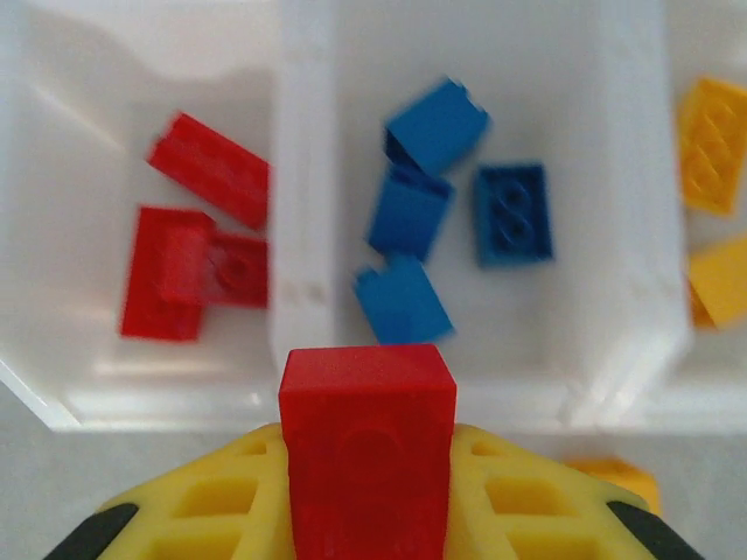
Starting a slow upward pan at the bottom of the picture, which would a viewer see before the other: the yellow brick near (712,119) or the red lego near (367,413)?
(A) the red lego
(B) the yellow brick
A
Of the two upright gridlines in a rule-of-thirds overlay, which one, left or right, is closer to the yellow brick near (712,119)?
(A) left
(B) right
B
If a person has spotted the blue brick near (439,127), is looking rightward in the picture the right advice for finding the yellow brick near (712,119)?
(A) yes
(B) no
A
Suppose a laser rangefinder on the camera measures both. Which reflection returns sooner, the blue brick near (439,127) or the red lego near (367,413)?
(A) the blue brick
(B) the red lego
B
At a constant speed, which of the blue brick near (439,127) or the red lego near (367,413) would the camera reach later if heading straight for it?
(A) the red lego
(B) the blue brick
B
